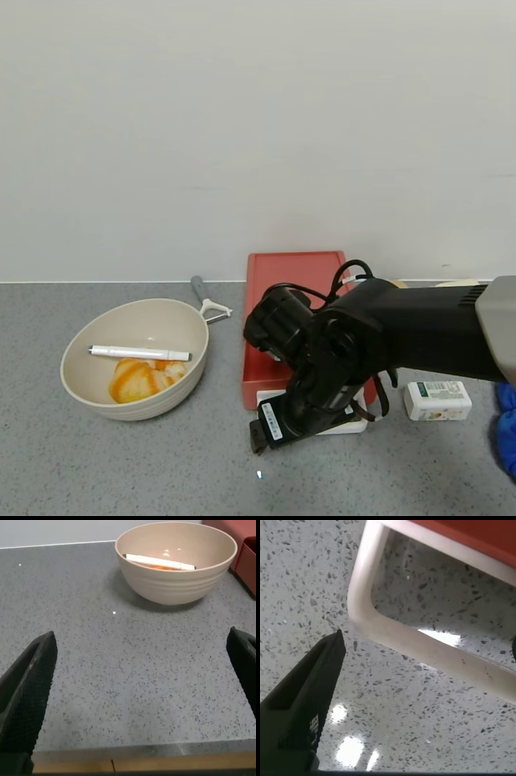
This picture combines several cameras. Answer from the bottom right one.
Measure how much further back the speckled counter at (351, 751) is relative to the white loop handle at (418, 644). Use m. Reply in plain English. Depth difference is 0.073 m.
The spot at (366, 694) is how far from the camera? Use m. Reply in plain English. That's 0.178 m.
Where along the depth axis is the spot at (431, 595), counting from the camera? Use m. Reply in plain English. I'd estimate 0.132 m.
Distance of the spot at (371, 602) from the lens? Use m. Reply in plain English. It's about 0.143 m away.
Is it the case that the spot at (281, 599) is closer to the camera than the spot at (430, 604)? no
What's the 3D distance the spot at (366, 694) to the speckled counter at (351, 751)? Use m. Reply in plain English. ~0.072 m
